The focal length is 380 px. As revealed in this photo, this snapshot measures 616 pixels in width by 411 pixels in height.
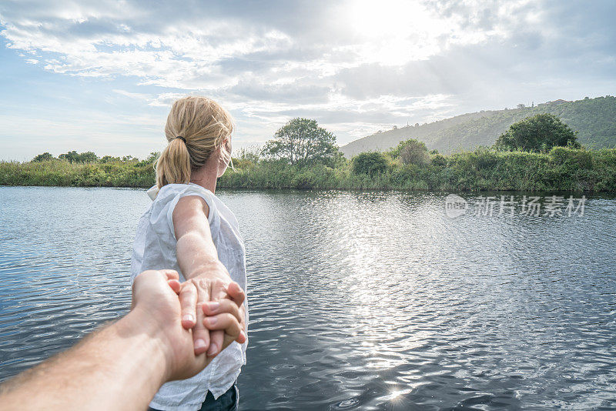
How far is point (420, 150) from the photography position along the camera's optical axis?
5838 centimetres

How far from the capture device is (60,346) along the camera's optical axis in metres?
6.73

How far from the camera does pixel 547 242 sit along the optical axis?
17000 mm

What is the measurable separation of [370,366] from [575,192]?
49619 mm

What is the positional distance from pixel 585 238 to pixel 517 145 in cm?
5432

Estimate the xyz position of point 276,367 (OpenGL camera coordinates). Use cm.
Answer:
(-52, -268, -628)

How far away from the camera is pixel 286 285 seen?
10.7 meters

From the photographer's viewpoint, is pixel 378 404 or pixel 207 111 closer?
pixel 207 111

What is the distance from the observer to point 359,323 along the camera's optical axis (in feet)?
26.4

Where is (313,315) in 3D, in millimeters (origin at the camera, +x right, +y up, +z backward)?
(129, -2466, -8484)

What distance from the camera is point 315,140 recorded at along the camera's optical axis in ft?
241

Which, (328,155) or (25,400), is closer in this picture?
(25,400)

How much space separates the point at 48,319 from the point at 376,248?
37.5 feet

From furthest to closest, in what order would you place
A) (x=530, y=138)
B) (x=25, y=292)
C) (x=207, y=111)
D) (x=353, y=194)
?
(x=530, y=138) > (x=353, y=194) > (x=25, y=292) > (x=207, y=111)

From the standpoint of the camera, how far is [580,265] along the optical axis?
12945 mm

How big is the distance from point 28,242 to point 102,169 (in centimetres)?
5455

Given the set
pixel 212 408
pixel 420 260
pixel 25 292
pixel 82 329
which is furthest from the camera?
pixel 420 260

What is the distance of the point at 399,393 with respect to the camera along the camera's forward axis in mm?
5516

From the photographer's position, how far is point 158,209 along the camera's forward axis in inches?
79.3

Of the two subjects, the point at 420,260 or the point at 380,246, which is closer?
the point at 420,260

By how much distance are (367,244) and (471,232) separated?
6.23m

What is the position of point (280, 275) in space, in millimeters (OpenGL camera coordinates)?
(-832, -2146, -11578)

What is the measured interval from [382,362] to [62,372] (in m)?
6.34
